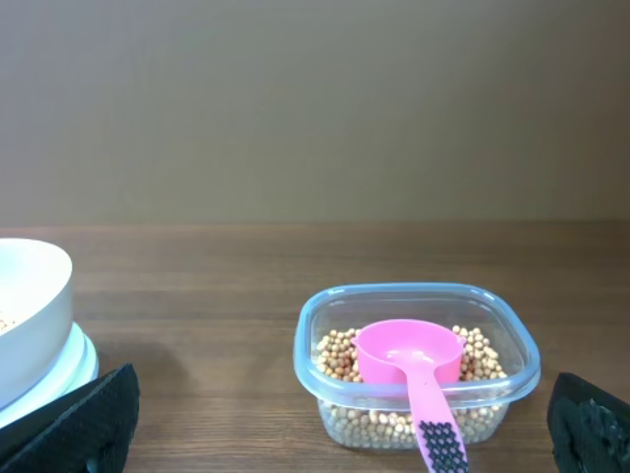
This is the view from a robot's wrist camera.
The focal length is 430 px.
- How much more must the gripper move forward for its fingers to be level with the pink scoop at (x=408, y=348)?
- approximately 184 millimeters
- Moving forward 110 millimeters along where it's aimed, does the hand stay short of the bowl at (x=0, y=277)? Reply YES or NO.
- YES
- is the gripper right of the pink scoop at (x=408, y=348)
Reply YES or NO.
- NO
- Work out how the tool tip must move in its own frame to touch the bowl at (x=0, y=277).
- left: 283 millimeters; down: 103 millimeters; forward: 225 millimeters
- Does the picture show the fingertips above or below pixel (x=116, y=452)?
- above
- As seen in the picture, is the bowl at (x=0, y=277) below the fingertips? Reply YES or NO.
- NO
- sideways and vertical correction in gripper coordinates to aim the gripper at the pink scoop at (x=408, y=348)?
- right: 47 millimeters; down: 139 millimeters
